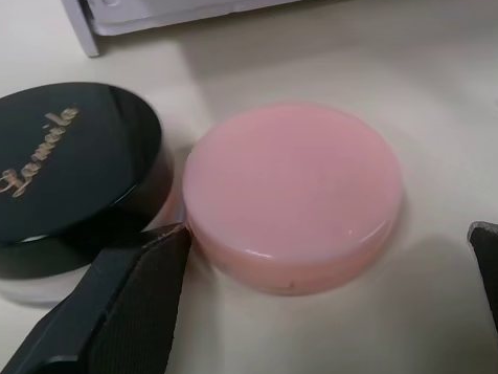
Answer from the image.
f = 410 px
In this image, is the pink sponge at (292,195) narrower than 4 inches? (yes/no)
Yes

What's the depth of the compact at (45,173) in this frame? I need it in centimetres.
8.8 centimetres

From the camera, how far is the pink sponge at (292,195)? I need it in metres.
0.092 metres

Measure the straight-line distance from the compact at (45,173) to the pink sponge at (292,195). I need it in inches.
2.1 inches

